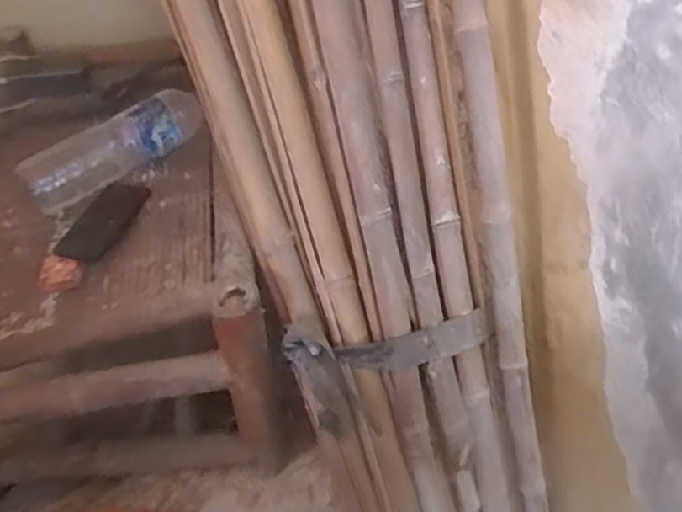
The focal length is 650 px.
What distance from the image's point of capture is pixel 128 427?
3.445 ft

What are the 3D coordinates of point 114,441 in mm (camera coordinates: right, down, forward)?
(-355, 291, 1022)

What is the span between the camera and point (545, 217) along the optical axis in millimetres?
793

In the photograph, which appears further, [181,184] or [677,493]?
[181,184]

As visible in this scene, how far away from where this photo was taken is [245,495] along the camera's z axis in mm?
1038

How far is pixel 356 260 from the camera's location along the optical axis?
0.784 m

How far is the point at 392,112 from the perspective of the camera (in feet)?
2.534

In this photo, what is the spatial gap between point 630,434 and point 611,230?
0.234m

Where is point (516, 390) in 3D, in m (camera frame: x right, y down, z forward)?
(0.226, 0.172, 0.836)

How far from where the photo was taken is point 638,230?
634 millimetres

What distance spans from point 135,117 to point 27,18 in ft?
1.517

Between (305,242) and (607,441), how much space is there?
0.430m

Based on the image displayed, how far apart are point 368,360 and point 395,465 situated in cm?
14.6

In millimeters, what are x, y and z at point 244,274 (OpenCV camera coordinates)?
(-121, 24, 814)

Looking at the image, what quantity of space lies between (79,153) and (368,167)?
19.20 inches

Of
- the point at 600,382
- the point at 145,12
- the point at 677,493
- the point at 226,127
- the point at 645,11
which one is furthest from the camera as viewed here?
the point at 145,12

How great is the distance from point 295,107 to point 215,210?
22.3 centimetres

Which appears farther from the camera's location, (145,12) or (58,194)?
(145,12)

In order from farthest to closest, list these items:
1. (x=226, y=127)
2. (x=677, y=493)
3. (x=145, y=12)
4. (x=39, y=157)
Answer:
(x=145, y=12) > (x=39, y=157) > (x=226, y=127) > (x=677, y=493)

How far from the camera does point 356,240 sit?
775 millimetres

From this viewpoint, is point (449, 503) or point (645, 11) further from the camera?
point (449, 503)

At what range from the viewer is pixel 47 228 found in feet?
3.188

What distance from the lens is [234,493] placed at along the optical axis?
3.415ft
